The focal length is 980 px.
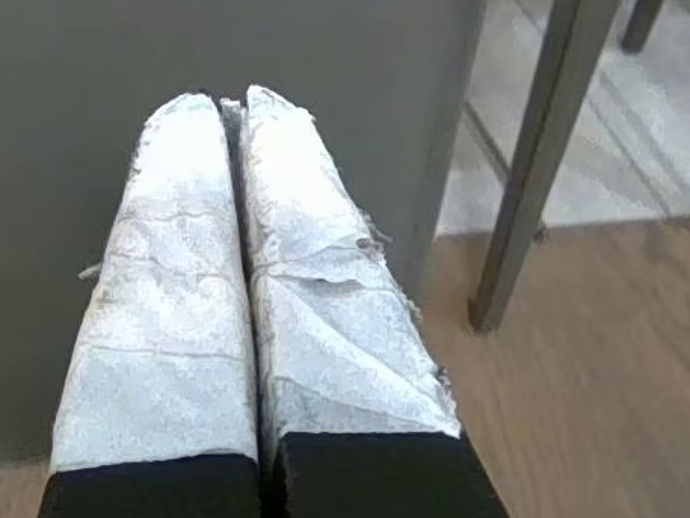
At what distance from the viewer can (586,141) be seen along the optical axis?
1248 millimetres

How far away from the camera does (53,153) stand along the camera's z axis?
167 millimetres

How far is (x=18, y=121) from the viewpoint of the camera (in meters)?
0.160

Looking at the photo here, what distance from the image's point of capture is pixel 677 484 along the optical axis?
93.4 cm

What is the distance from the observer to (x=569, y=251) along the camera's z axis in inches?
43.79

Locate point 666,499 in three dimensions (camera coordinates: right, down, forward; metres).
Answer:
(0.263, 0.200, 0.923)

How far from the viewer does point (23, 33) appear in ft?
0.483

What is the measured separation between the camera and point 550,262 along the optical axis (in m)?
1.098

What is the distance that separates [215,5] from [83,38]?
0.022m

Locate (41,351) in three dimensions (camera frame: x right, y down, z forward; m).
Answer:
(-0.065, 0.020, 0.207)

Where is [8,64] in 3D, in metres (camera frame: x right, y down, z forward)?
(-0.054, -0.031, 0.151)

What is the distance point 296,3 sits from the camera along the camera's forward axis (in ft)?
0.531

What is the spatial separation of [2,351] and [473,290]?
0.874 m

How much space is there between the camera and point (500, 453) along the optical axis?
929mm

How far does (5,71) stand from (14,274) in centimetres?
4.9
